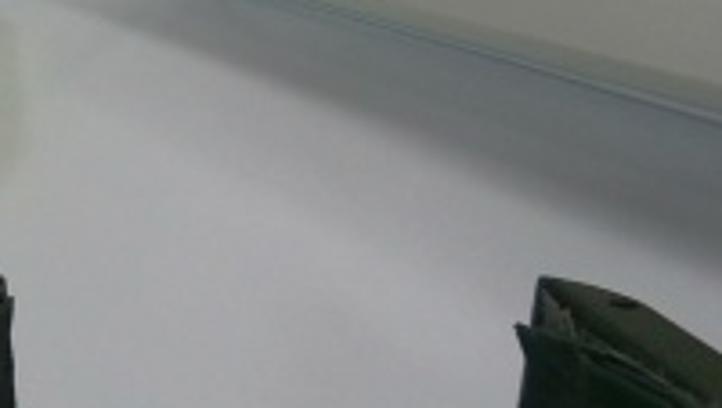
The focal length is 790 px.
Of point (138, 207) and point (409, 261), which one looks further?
point (138, 207)

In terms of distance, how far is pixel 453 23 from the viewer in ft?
0.985

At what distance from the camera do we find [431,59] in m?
0.307

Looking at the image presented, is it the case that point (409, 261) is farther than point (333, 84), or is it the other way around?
point (333, 84)

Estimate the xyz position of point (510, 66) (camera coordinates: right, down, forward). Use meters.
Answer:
(0.050, -0.047, 0.294)

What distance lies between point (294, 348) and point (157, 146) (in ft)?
0.399

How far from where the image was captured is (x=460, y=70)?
29.9cm

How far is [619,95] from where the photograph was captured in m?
0.272

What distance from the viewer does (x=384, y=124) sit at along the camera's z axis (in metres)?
0.290

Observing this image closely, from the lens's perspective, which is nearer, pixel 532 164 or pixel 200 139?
pixel 532 164

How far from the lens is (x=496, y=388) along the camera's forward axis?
212mm

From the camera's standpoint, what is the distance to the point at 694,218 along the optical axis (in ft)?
0.772

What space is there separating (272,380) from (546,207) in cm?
9.6

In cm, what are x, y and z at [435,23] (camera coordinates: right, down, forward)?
(2.5, -6.5, 30.6)

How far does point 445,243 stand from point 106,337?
11.4cm

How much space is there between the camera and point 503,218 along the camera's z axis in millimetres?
249

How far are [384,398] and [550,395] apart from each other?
0.404 feet

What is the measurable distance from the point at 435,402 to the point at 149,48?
0.226 metres

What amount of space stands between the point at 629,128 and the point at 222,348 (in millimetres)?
141

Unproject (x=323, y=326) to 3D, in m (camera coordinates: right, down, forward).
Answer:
(-0.012, 0.037, 0.236)

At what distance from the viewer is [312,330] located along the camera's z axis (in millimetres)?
236
